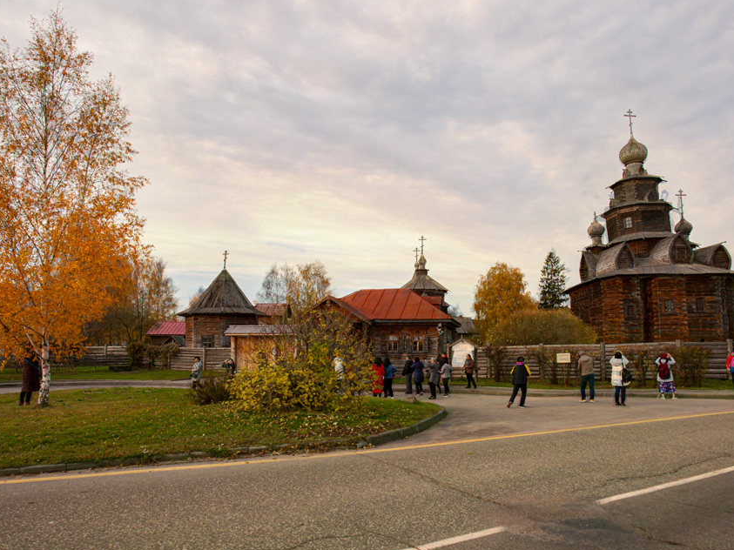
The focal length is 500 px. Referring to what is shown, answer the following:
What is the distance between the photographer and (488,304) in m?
59.1

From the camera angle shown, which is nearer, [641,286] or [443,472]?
[443,472]

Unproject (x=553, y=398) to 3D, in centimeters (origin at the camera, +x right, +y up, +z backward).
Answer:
(735, -487, -1945)

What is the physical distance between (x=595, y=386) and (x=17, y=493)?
22.5 m

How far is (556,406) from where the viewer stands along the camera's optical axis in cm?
1572

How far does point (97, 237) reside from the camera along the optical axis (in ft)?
48.1

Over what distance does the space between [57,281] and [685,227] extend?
55.2m

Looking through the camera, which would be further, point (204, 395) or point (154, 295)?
point (154, 295)

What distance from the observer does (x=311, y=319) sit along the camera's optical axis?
12.8 metres

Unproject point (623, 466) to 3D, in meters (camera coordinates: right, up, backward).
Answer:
(3.75, -2.81, -7.20)

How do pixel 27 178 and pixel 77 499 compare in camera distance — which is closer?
pixel 77 499

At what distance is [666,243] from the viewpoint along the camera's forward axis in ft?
140

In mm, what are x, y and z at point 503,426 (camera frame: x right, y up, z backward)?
(3166, -3524, -11426)

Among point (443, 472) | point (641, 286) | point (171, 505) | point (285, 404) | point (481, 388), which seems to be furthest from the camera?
point (641, 286)

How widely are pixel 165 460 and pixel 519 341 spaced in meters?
26.0

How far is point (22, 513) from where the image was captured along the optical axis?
5.39 meters

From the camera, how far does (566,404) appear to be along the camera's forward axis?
16580mm

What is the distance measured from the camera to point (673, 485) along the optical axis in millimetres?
6241

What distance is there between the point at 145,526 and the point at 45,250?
12594 mm

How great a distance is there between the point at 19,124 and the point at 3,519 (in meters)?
13.8

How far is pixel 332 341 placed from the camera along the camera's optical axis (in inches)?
493

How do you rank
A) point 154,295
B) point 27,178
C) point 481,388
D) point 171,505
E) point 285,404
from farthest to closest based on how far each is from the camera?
point 154,295, point 481,388, point 27,178, point 285,404, point 171,505

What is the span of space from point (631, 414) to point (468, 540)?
35.2ft
